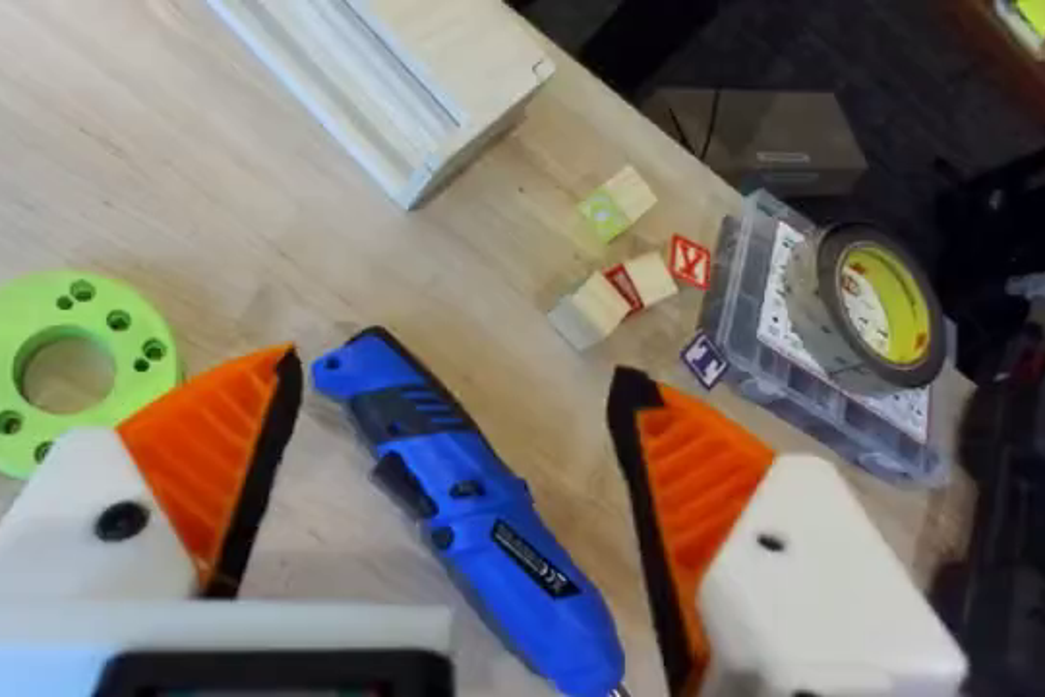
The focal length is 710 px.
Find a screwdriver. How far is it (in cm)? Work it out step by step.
Location: (480, 523)
Edge pixels: (435, 549), (523, 482)
Apparent span = sqrt((523 - 435)**2 + (549 - 482)**2) = 111 px
Actual span ~ 5.1 cm
Depth = focal length * actual span / apparent span = 710 * 5.1 / 111 = 32.6 cm
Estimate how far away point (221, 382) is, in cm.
18.3
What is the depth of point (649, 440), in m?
0.179
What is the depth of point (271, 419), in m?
0.180
